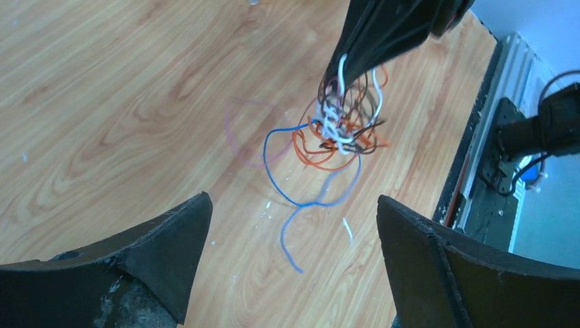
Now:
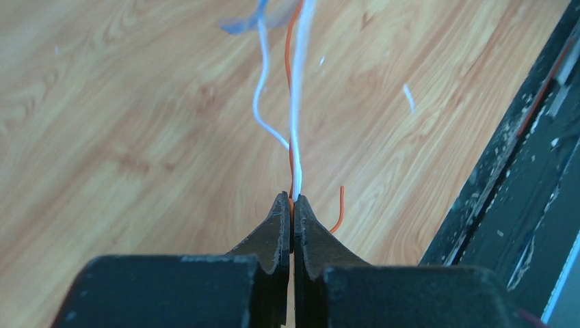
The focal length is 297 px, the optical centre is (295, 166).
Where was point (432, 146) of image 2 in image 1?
[370, 274]
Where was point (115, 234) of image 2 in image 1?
out of view
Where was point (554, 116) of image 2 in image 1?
[463, 229]
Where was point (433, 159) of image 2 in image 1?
[372, 286]
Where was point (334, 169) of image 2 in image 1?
[283, 315]
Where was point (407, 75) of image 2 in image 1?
[345, 210]
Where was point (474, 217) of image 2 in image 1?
out of view
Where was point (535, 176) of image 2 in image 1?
hidden
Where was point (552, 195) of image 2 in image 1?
hidden
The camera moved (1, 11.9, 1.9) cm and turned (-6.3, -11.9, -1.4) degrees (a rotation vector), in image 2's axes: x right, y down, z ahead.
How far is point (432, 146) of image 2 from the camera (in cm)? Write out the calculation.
Same point in image 1: (370, 274)
Lens distortion: small
Corrected for the turn = (370, 274) rotated by (6.3, 11.9, 1.4) degrees = (434, 248)
Parallax in y = 248 − 146 = 102 px
Pixels from centre = 248 − 166 = 82 px
Depth = (focal length × move down − pixels from centre × move ahead) / parallax = (297 × 11.9 − 82 × 1.9) / 102 = (3534.3 − 155.8) / 102 = 3378.5 / 102 = 33.1 cm
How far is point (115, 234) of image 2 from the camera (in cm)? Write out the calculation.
Same point in image 1: out of view, so can't triangulate
Depth by eye ≈ 24.9 cm
